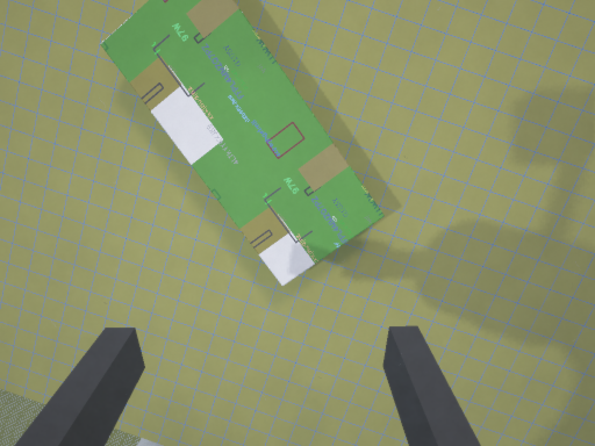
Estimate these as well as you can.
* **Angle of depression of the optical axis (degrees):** 81
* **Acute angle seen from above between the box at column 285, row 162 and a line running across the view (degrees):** 54
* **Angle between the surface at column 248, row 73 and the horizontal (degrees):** 0
